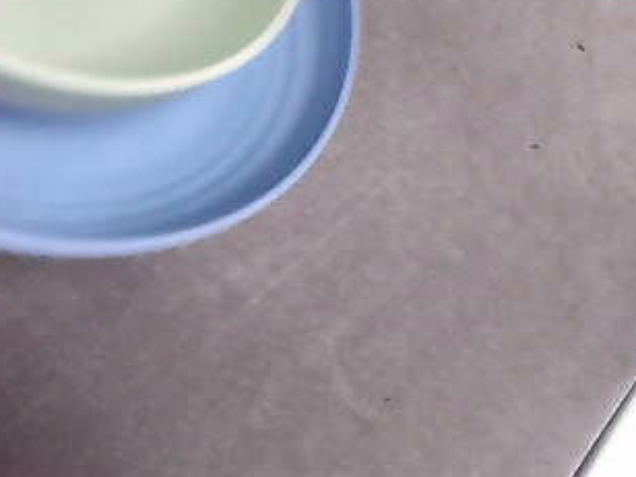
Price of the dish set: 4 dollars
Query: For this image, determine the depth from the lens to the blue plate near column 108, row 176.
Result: 0.344 meters
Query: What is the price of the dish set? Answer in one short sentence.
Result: The dish set costs 4 dollars.
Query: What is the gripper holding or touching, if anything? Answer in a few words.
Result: No gripper is visible.
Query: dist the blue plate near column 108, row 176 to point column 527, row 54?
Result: 0.241 meters
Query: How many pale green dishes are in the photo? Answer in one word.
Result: One
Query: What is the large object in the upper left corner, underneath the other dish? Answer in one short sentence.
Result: It is a round blue plate or shallow dish.
